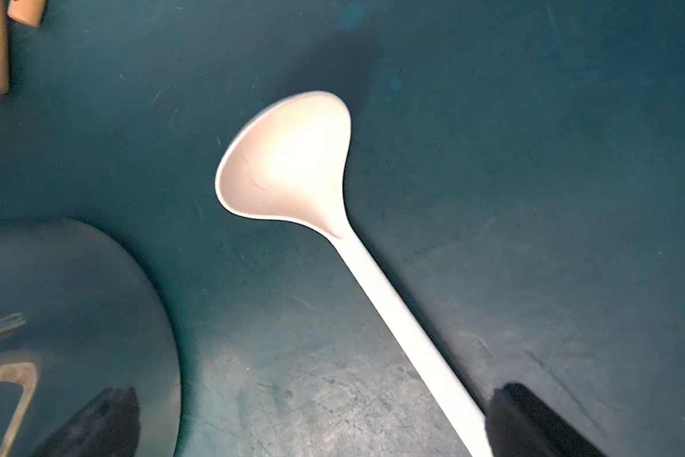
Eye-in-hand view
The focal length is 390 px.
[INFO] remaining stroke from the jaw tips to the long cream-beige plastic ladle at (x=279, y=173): 16.2 centimetres
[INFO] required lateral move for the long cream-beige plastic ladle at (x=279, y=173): left
